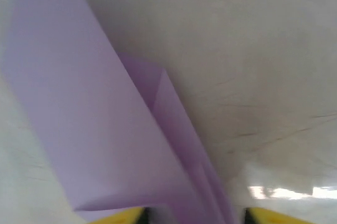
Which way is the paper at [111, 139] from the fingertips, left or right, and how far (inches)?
1.8 to the left
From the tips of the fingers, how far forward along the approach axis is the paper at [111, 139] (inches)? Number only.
1.9
